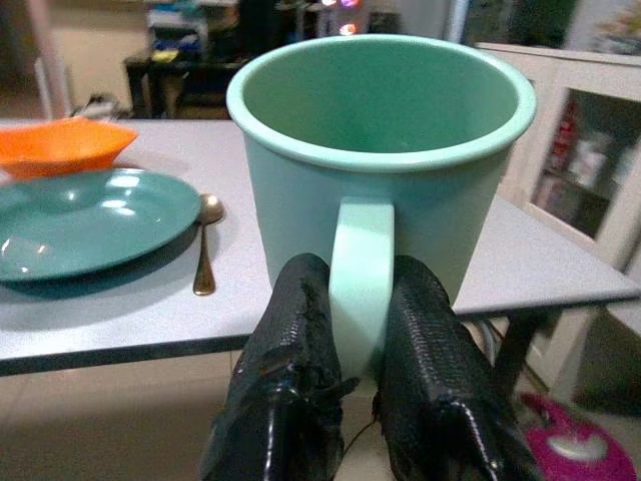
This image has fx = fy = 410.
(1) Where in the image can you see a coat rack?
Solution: Coat rack not visible.
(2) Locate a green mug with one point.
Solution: (382, 160)
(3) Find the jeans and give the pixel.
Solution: Not in frame.
